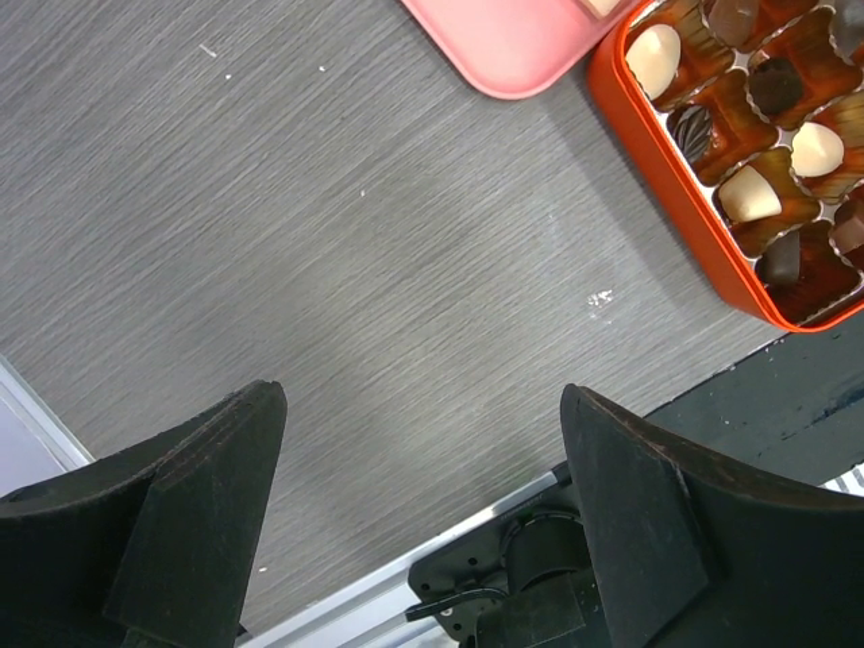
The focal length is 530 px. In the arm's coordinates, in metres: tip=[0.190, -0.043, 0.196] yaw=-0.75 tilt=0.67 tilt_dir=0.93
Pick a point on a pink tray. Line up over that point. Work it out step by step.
Pink tray: pixel (510, 47)
Going straight down, the gripper lands at: (448, 292)
Gap right in the picture: about 0.032 m
Gap up in the picture: about 0.138 m
Picture right, in the arm's axes = (cos(yaw), sin(yaw)) = (cos(-0.75), sin(-0.75)) = (0.732, -0.682)
Picture up, in the arm's axes = (-sin(yaw), cos(yaw)) = (0.682, 0.732)
Move = gap right * picture right + gap up * picture up = 0.032 * (0.732, -0.682) + 0.138 * (0.682, 0.732) = (0.118, 0.079) m
Target = tip + move = (0.190, -0.043) + (0.118, 0.079) = (0.308, 0.036) m
Distance to move = sqrt(0.118^2 + 0.079^2) = 0.142 m
Lined up to begin with (within 0.02 m)? 0.142 >= 0.02, so no
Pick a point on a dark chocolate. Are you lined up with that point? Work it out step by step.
Dark chocolate: pixel (778, 269)
Going straight down, the gripper lands at: (448, 292)
Gap right in the picture: about 0.180 m
Gap up in the picture: about 0.020 m
Picture right, in the arm's axes = (cos(yaw), sin(yaw)) = (cos(-0.75), sin(-0.75)) = (0.732, -0.682)
Picture up, in the arm's axes = (-sin(yaw), cos(yaw)) = (0.682, 0.732)
Move = gap right * picture right + gap up * picture up = 0.180 * (0.732, -0.682) + 0.020 * (0.682, 0.732) = (0.145, -0.108) m
Target = tip + move = (0.190, -0.043) + (0.145, -0.108) = (0.335, -0.151) m
Distance to move = sqrt(0.145^2 + (-0.108)^2) = 0.181 m
Lined up (within 0.02 m)? 0.181 >= 0.02, so no
